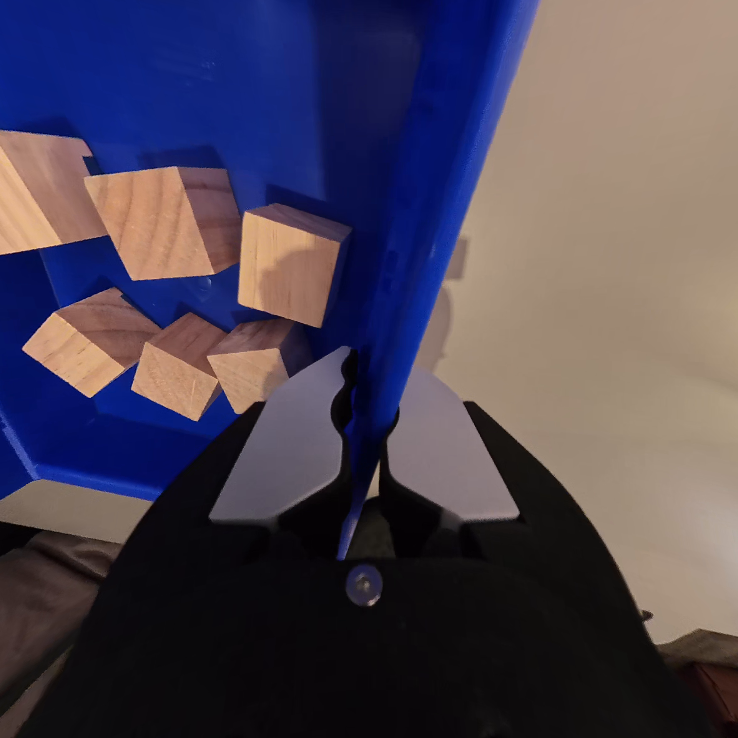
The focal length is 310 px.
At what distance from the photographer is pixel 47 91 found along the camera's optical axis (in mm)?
132

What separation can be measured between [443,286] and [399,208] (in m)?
0.068

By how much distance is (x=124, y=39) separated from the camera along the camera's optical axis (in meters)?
0.121

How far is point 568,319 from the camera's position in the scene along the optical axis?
170 mm

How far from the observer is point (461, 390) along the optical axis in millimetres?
201

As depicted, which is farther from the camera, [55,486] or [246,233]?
[55,486]

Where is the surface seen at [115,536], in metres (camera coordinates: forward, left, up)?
(0.349, 0.285, -0.188)

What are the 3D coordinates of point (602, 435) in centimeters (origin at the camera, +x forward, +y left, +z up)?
(21.1, -15.9, -4.5)

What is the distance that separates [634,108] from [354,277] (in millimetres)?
129

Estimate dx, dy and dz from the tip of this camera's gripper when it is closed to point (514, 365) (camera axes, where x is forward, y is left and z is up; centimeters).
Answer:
(4.2, -8.9, -0.4)

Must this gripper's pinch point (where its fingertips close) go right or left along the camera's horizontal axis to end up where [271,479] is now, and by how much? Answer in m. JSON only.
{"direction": "left", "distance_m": 0.022}

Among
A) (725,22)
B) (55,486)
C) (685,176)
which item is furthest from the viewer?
(55,486)

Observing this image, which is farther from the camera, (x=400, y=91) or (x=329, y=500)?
(x=400, y=91)

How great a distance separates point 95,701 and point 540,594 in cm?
6.3

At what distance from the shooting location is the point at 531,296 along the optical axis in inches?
6.47

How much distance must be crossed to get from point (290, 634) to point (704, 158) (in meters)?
0.212

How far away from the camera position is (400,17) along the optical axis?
11.0 cm

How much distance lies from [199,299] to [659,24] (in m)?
0.225

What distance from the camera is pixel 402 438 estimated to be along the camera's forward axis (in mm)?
84

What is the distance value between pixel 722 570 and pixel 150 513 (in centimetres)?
45.6

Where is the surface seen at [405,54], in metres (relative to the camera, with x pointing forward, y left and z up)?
(0.114, -0.013, 0.116)

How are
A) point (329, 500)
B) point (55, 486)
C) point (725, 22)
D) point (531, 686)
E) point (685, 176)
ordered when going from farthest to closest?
point (55, 486)
point (685, 176)
point (725, 22)
point (329, 500)
point (531, 686)

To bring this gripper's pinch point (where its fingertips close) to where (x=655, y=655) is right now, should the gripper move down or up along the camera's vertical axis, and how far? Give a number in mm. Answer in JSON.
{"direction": "down", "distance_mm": 49}

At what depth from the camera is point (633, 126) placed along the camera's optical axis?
12.4cm

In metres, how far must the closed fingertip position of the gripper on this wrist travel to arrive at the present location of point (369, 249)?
0.052

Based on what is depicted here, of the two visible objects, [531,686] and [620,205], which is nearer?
[531,686]

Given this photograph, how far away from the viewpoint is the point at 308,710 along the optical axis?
38 mm
